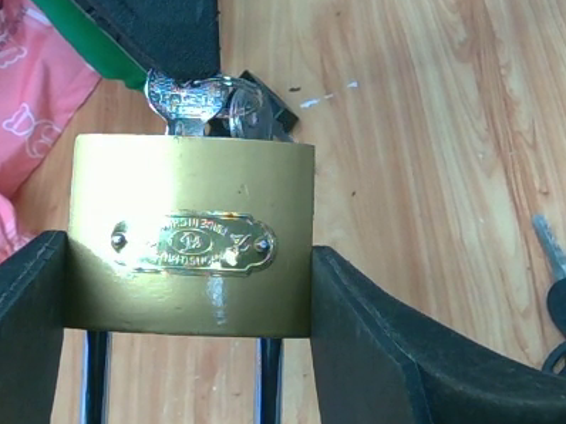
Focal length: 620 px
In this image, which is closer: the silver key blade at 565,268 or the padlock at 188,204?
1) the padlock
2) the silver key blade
1
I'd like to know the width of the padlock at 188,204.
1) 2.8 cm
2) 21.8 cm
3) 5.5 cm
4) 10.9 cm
3
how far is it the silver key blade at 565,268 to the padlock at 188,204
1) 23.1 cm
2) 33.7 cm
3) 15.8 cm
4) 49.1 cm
1
